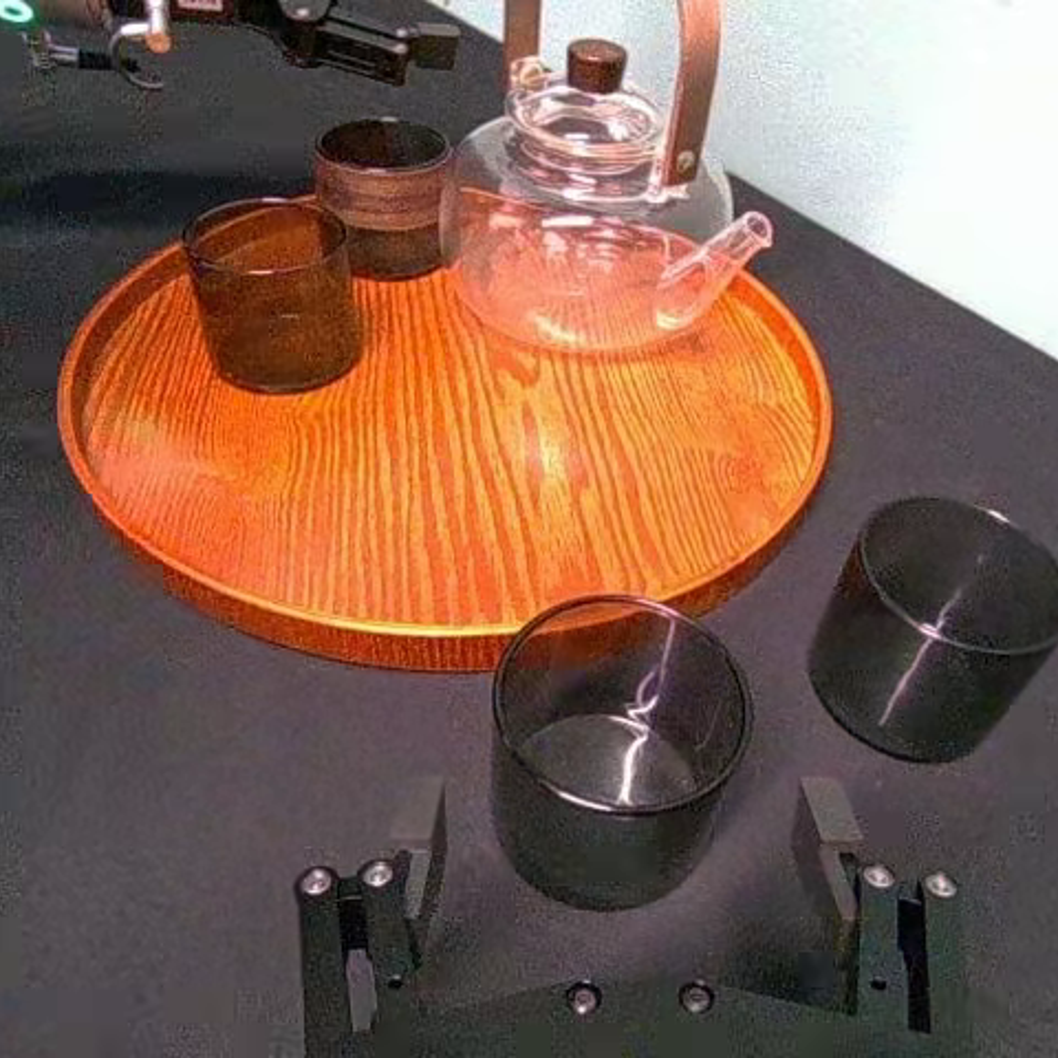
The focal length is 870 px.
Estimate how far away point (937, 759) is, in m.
0.276
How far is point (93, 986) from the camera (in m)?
0.212
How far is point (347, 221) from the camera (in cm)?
43.0
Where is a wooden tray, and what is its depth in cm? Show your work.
Pixel: (477, 486)
Edges: (64, 444), (819, 482)
Size in pixels = √((819 - 64)² + (482 - 444)²) = 756 px
Actual size ≈ 28.9 cm
Depth = focal length × actual size / size in pixels = 870 × 28.9 / 756 = 33.3 cm
